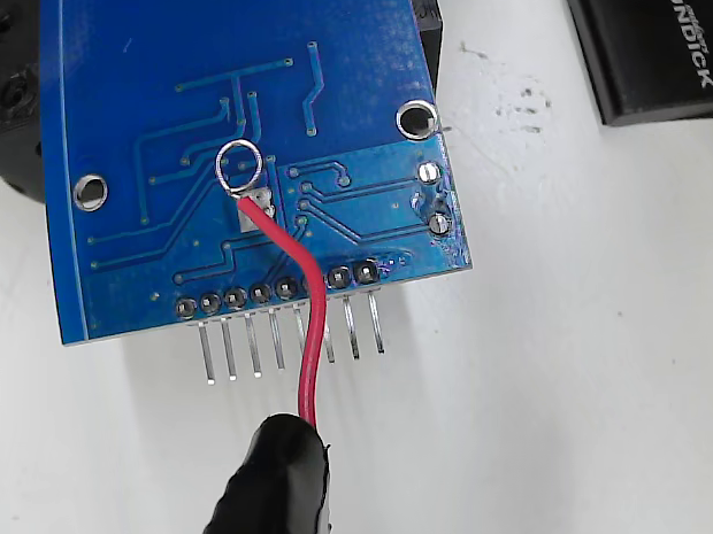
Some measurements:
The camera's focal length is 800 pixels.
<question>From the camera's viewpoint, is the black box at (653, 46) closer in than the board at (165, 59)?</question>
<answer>no</answer>
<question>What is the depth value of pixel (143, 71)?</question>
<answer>Depth: 159 millimetres.</answer>
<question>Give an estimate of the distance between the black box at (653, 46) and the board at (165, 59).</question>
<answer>Close to 149 millimetres.</answer>
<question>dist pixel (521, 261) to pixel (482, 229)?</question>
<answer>Around 15 millimetres, point to point.</answer>
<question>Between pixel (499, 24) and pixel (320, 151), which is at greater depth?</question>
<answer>Pixel (499, 24), by depth.</answer>
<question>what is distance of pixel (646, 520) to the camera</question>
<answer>Approximately 219 millimetres.</answer>
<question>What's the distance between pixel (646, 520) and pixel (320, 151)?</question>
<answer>Roughly 154 millimetres.</answer>
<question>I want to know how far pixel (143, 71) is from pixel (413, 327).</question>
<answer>It's about 114 millimetres.</answer>
